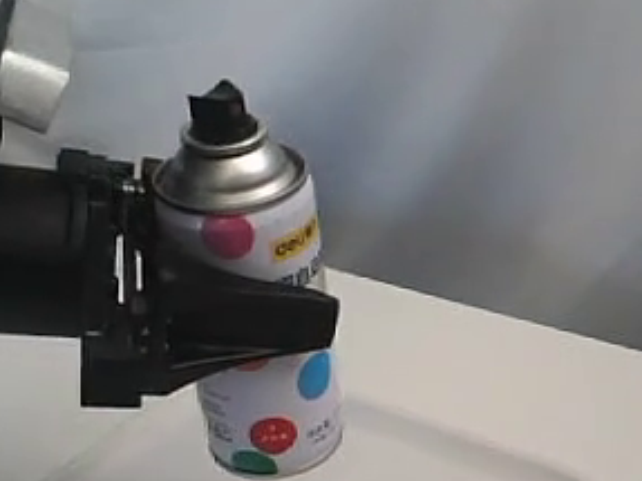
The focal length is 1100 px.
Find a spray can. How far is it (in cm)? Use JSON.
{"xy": [235, 202], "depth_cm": 37.2}
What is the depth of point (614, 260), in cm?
88.5
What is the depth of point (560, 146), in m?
0.86
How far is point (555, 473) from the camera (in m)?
0.59
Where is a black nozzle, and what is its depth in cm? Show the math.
Location: (220, 115)
Endpoints: (190, 134), (245, 104)
Span in pixels = √((245 - 190)² + (134 - 104)²) = 63 px
True span ≈ 2.1 cm
Depth = focal length · true span / span in pixels = 1100 · 2.1 / 63 = 36.7 cm
